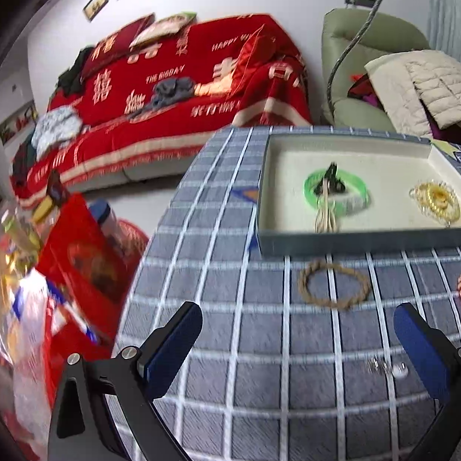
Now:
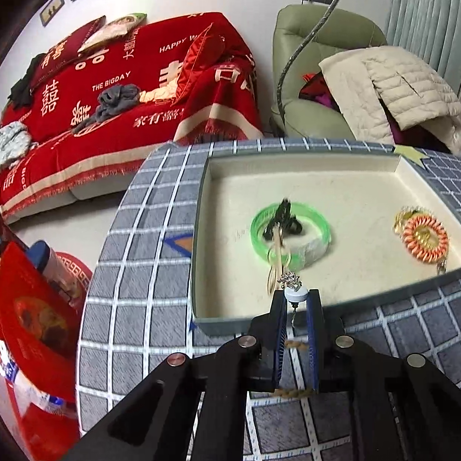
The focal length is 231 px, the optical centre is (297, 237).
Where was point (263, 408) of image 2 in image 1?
[299, 315]
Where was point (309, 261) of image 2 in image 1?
[349, 211]
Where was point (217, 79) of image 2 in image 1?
[271, 77]
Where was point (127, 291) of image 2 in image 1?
[196, 223]
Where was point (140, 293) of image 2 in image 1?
[207, 224]
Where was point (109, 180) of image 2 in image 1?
[164, 163]
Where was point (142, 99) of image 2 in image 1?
[197, 91]
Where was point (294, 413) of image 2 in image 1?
[325, 322]
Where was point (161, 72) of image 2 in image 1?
[215, 68]
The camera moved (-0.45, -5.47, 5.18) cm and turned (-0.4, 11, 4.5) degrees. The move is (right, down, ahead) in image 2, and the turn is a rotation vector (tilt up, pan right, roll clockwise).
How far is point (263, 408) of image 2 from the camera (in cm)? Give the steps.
Match in image 1: (299, 315)
Lens distortion: too large to triangulate
Depth ≈ 12.5 cm
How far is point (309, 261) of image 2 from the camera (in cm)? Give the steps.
Match in image 1: (349, 211)
Lens distortion: small
Without the rotation = (349, 211) rotated by (0.4, -11, -4.5) degrees = (302, 208)
Disparity in y = 208 - 261 = -53 px
Pixels from centre = 208 - 237 = -29 px
Depth = (focal length × move down - pixels from centre × move ahead) / disparity = (231 × (-5.47) - (-29) × 5.18) / (-53) = (-1263.57 - (-150.22)) / (-53) = -1113.35 / (-53) = 21.0 cm
